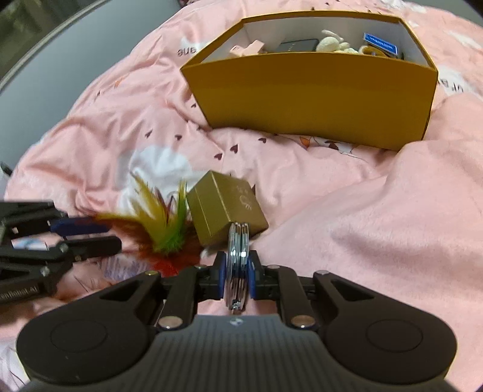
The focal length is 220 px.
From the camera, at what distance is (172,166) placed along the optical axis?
28.7 centimetres

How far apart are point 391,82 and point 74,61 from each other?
162.7cm

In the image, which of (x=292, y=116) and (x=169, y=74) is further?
(x=169, y=74)

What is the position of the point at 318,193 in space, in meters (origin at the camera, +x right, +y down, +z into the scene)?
(0.076, -0.009, 0.203)

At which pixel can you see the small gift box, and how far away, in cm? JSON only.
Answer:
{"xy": [226, 210], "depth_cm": 18.1}

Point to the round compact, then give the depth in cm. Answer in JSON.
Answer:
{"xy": [239, 265], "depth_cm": 12.6}

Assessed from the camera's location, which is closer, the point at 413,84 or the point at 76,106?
the point at 413,84

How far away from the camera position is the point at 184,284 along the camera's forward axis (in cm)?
8.1

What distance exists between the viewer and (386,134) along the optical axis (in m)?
0.21

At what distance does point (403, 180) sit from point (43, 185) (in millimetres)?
410

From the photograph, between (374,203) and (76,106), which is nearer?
(374,203)

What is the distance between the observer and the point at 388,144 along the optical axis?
8.43 inches

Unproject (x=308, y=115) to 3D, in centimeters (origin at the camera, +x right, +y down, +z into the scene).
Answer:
(8.3, -10.2, 24.0)

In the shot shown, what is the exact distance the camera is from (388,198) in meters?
0.12

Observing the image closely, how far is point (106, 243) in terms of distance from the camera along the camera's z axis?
0.499 feet

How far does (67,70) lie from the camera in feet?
3.04

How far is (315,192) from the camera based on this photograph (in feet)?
0.67

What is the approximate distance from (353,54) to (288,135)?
0.463 ft

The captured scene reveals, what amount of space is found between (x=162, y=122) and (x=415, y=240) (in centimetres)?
34.0
